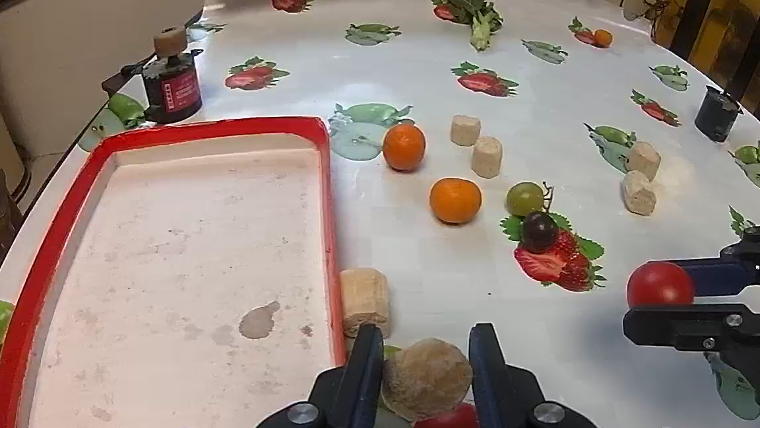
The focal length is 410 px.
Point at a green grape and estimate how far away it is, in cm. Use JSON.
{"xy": [525, 199], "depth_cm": 28.9}
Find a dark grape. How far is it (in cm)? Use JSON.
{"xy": [538, 228], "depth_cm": 26.9}
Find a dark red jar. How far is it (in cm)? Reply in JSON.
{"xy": [170, 88], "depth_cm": 31.7}
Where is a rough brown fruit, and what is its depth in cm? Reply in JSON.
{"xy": [425, 378], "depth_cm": 10.9}
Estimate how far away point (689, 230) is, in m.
0.324
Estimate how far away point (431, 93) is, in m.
0.419
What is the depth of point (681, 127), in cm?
48.1
